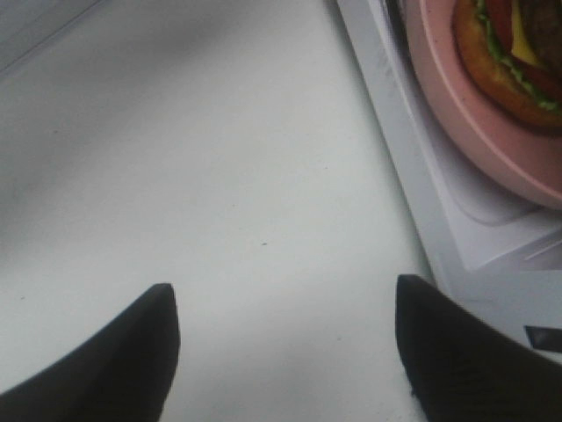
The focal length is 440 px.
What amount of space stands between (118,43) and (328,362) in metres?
0.211

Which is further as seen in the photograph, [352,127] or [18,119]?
[352,127]

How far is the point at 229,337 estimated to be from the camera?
234 millimetres

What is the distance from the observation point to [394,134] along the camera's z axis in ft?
0.834

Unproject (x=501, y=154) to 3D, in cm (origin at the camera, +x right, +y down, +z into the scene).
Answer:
(10.3, -1.9, 20.7)

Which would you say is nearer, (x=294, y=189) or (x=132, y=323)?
(x=132, y=323)

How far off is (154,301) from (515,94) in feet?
0.700

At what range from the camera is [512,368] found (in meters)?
0.074

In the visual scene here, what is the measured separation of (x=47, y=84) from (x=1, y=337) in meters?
0.123

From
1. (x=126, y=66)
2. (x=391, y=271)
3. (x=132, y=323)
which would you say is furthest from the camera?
(x=391, y=271)

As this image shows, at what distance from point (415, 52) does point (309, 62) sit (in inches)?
3.01

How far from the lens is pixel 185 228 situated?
236mm

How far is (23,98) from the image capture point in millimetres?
220

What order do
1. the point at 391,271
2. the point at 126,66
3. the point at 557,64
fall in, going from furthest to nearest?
1. the point at 391,271
2. the point at 126,66
3. the point at 557,64

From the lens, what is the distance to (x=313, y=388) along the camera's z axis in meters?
0.245

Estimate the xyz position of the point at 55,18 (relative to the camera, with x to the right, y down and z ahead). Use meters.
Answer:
(-0.117, -0.092, 0.231)

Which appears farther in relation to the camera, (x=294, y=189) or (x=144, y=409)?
(x=294, y=189)

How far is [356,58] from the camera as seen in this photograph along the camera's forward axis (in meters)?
0.288

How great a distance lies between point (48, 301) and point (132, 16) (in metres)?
0.156

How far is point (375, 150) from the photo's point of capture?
0.923ft

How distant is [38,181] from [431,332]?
0.196m

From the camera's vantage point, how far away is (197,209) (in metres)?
0.239

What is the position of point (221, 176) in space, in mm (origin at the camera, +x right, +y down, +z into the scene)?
(-33, -11, 246)
